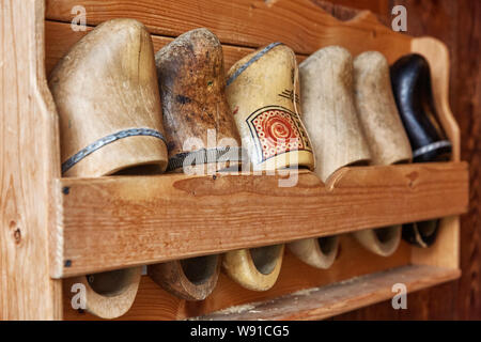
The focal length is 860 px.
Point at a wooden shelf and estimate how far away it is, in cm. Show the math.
Pixel: (237, 211)
Opposite edges: (55, 233), (465, 188)
Size in the image = √((465 - 55)² + (233 - 188)²) = 412 px
True size ≈ 43.1 cm
Distance from the camera = focal length × true size / size in the image = 860 × 43.1 / 412 = 90.0 cm
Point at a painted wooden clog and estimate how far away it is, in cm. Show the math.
Pixel: (109, 128)
Opposite edges: (109, 21), (111, 316)
Size in the image = √((111 - 109)² + (316 - 21)²) = 295 px
True size ≈ 29.6 cm
Distance from the camera = focal length × true size / size in the image = 860 × 29.6 / 295 = 86.3 cm
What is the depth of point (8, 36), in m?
0.842
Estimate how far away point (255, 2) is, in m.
1.119
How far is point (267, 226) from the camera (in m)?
0.944
